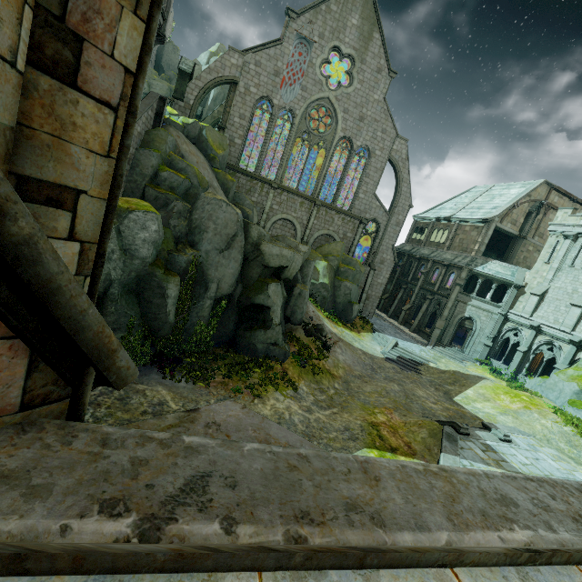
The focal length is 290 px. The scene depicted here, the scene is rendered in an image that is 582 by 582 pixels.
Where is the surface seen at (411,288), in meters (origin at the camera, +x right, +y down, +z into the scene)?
(15.77, -0.30, 38.09)

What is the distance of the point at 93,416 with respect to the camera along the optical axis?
945 centimetres

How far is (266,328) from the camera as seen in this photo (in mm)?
16875

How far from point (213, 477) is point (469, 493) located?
6.67ft

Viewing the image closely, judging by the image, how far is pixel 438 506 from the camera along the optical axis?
6.70 feet

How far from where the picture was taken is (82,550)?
1.19 metres

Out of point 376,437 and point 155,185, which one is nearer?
point 376,437

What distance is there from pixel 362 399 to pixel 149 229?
1463 centimetres

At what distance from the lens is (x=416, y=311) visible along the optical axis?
41.1 m

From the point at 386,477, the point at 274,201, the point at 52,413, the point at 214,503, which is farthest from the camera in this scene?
the point at 274,201

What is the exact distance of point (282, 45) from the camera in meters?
26.6

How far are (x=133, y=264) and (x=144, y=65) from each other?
10347 mm

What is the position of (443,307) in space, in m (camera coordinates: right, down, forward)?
(17.01, 1.88, 32.50)

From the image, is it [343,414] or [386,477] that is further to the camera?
[343,414]

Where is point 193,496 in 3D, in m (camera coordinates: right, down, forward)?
(-0.51, 1.07, 1.52)

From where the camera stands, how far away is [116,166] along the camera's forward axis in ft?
10.5

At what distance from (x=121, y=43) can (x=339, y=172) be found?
141 ft

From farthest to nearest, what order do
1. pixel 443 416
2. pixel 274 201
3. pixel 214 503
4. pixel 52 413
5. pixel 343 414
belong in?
pixel 274 201 → pixel 443 416 → pixel 343 414 → pixel 52 413 → pixel 214 503

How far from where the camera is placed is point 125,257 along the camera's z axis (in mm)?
11766

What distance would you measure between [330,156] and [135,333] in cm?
2582

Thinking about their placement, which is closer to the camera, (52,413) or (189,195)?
(52,413)

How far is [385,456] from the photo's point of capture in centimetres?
1232

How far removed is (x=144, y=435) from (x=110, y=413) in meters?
10.2
